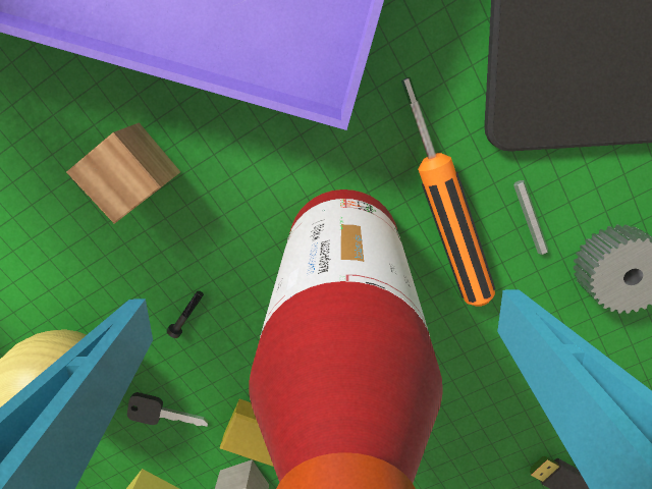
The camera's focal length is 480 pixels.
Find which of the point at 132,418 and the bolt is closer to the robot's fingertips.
the bolt
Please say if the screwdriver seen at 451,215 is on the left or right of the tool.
right
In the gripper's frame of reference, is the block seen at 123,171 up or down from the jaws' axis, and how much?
up 2.1 cm
